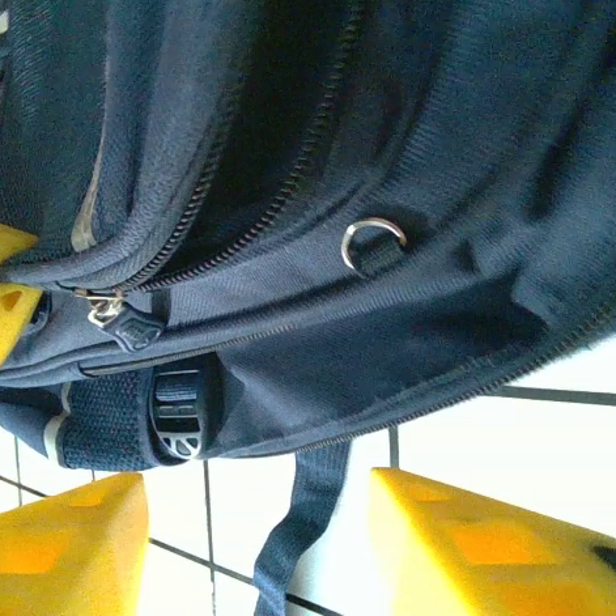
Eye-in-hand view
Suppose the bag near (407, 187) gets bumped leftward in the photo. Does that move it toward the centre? yes
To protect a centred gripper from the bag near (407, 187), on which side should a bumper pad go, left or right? right
